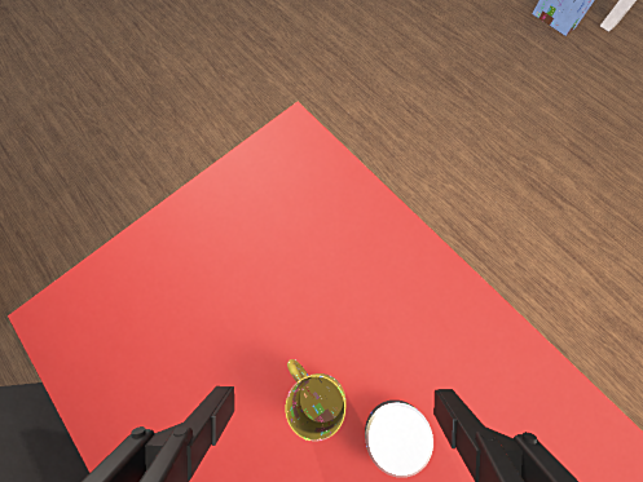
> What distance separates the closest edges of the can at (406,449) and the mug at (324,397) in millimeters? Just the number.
33
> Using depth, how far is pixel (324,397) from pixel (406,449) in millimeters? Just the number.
124
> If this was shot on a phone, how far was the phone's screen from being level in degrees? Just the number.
20
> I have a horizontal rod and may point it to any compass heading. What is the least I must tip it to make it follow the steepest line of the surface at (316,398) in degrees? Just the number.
0
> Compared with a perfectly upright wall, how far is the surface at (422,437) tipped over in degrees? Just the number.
89
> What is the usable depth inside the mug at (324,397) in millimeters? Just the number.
77
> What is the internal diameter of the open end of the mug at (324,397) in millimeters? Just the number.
68
